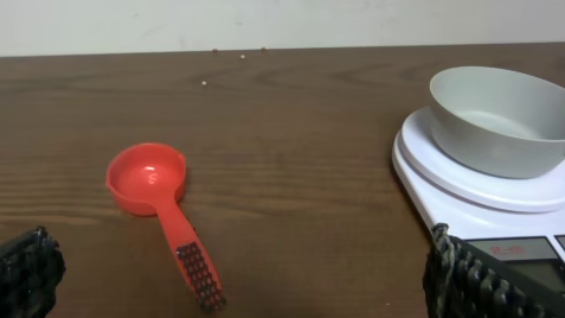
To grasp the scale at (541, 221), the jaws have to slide right.
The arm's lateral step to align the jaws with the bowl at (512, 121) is 9.7 inches to the right.
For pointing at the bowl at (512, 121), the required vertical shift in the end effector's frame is down.
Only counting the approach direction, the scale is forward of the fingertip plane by 5.9 inches.
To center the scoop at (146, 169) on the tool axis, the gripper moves 3.5 inches to the left and 4.7 inches down.
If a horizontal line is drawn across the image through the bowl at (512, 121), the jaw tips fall below it.
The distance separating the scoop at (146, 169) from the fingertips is 10.5 inches.
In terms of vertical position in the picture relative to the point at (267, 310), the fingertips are further up.
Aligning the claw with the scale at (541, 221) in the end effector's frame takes 8.6 inches to the right and 4.7 inches down.
